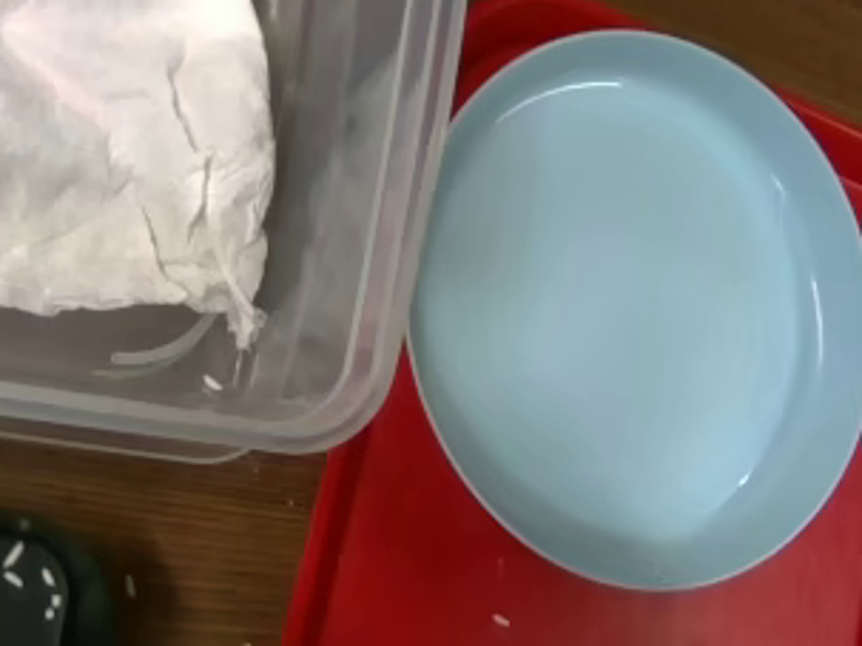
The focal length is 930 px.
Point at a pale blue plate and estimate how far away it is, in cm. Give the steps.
Position in the image: (641, 305)
Edges: (598, 578), (698, 50)
Span in the image = √((698 − 598)² + (578 − 50)²) = 537 px
Physical span ≈ 18.3 cm
Distance from the camera = focal length × physical span ÷ span in the image = 930 × 18.3 ÷ 537 = 31.7 cm
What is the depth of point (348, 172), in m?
0.224
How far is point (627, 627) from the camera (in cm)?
31.0
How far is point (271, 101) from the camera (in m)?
0.276
